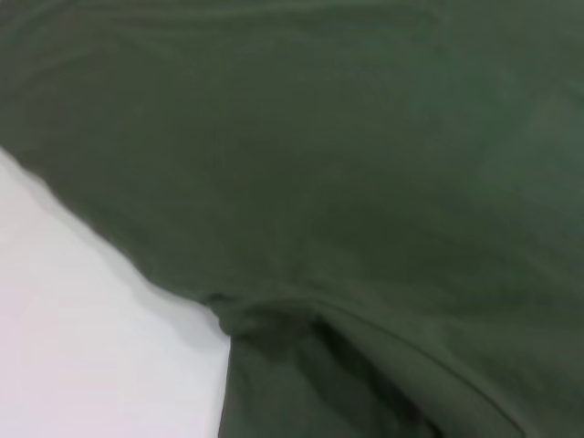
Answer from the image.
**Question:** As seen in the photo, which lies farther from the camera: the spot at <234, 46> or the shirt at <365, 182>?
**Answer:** spot at <234, 46>

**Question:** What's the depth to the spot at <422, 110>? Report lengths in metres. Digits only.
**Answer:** 0.346

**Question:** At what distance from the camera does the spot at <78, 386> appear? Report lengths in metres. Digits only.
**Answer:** 0.270

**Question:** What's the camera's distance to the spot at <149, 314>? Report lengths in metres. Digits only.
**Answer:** 0.288

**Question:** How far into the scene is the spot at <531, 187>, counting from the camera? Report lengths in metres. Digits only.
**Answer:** 0.296

